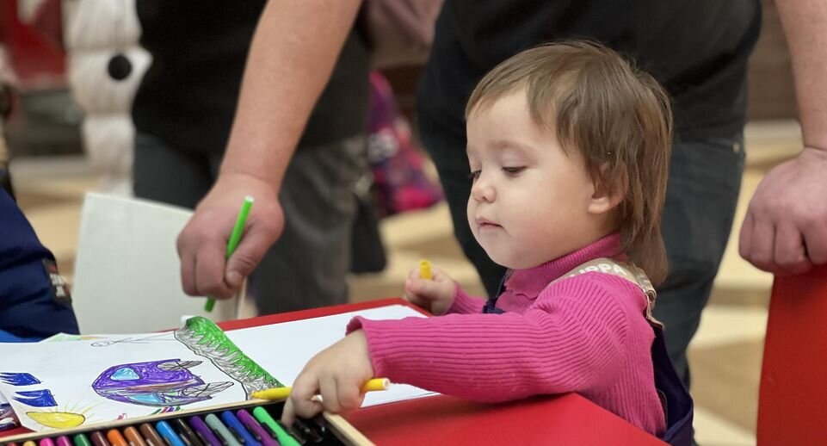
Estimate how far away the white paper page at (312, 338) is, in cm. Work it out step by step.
Endpoints: (235, 344), (425, 315)
Physical size: about 17.2 cm
Size in the image = sqrt((425 - 235)^2 + (344 - 315)^2) = 192 px
Focal length: about 2500 px
Depth = focal length * physical size / size in the image = 2500 * 17.2 / 192 = 224.0 cm
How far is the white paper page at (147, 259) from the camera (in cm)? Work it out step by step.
Endpoints: (71, 294), (241, 294)
Physical size: about 18.3 cm
Size in the image = 241 - 71 = 170 px
Depth = focal length * physical size / size in the image = 2500 * 18.3 / 170 = 269.1 cm
